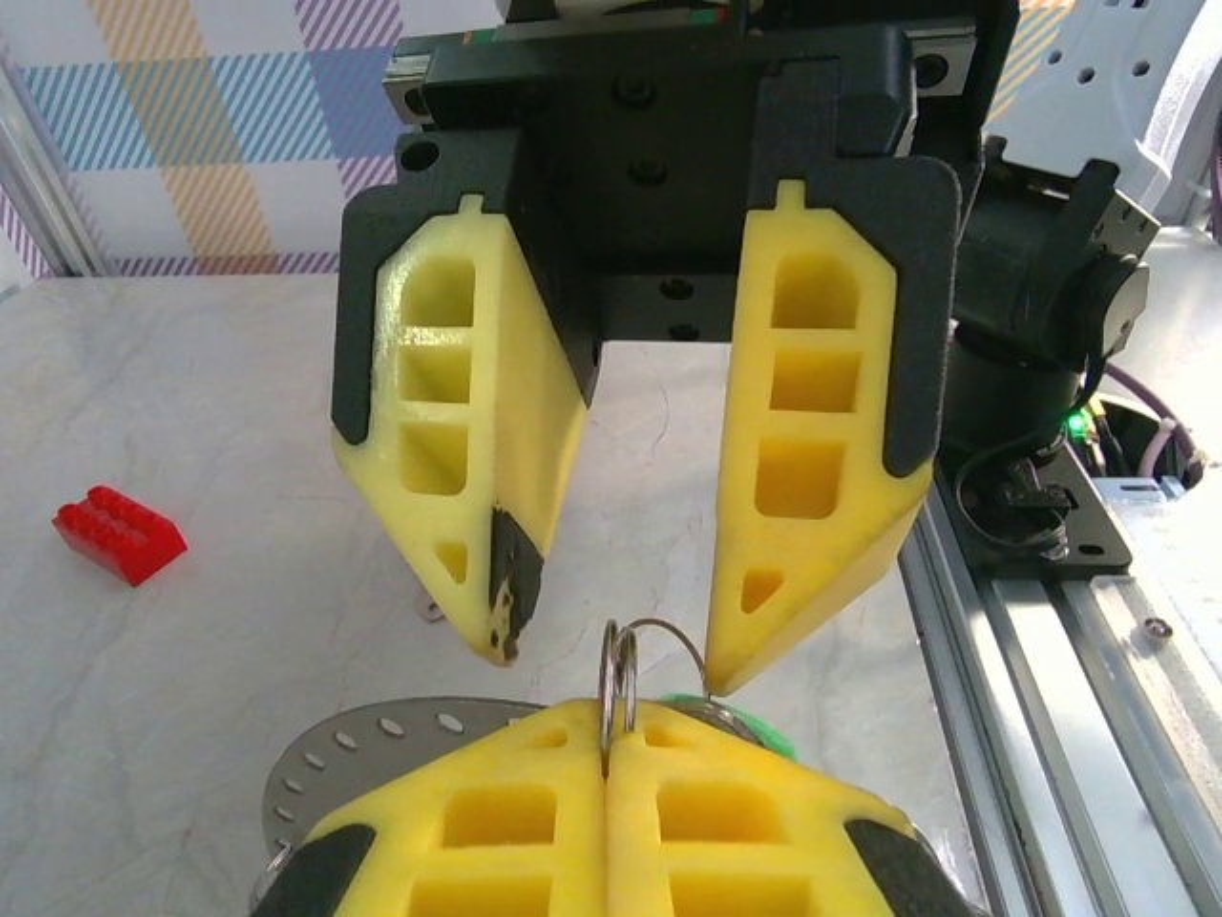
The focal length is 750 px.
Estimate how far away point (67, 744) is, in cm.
30.5
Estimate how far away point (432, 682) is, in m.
0.317
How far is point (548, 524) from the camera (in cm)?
13.0
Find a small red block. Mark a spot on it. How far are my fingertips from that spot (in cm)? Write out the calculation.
Where the fingertips would meet: pixel (606, 744), depth ≈ 9.3 cm
Small red block: pixel (119, 533), depth ≈ 37.4 cm
Ahead = object depth − fingertip depth = 37.4 − 9.3 = 28.1 cm
Right of the fingertips ≈ -24.3 cm
Down from the fingertips ≈ 0.2 cm
Straight-line distance = √(ahead² + right² + down²) = √(28.1² + (-24.3)² + 0.2²) = 37.2 cm
